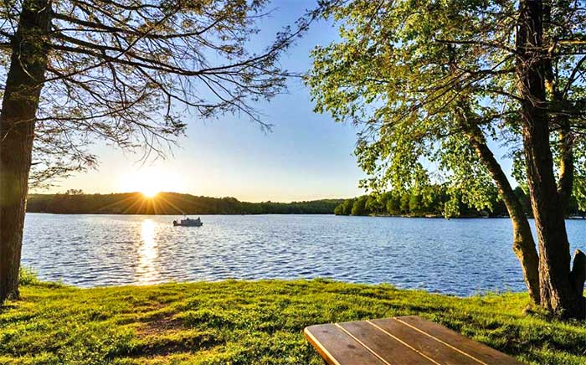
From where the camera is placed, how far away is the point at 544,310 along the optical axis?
546 cm

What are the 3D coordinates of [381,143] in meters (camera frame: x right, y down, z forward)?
(1.42, -0.63, 5.48)

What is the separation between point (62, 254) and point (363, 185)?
18407 millimetres

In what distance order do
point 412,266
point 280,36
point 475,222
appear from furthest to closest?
point 475,222
point 412,266
point 280,36

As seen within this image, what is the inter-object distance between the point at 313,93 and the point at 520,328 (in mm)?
5383

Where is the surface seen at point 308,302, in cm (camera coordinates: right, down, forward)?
(26, 200, 567)

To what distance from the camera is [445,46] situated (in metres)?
5.23

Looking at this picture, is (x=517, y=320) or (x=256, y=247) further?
(x=256, y=247)

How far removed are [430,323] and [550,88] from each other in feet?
18.7

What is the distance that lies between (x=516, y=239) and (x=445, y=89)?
3485 mm

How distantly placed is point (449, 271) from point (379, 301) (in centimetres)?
1025

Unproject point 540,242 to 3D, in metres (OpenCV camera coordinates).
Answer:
(3.97, 0.96, 5.46)

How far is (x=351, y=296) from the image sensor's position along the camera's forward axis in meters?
6.31

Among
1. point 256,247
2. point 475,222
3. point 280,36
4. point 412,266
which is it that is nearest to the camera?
point 280,36

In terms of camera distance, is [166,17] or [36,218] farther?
[36,218]

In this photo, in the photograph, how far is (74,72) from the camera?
4160mm

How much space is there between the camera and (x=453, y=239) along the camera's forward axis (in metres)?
30.1

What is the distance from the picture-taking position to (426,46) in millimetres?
5043

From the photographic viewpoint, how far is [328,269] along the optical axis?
14.5m

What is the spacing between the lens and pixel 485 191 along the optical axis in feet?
25.8

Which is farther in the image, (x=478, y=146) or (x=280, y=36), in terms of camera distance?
(x=478, y=146)

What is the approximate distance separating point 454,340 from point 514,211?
210 inches

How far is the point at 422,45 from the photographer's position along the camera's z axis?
5086 millimetres
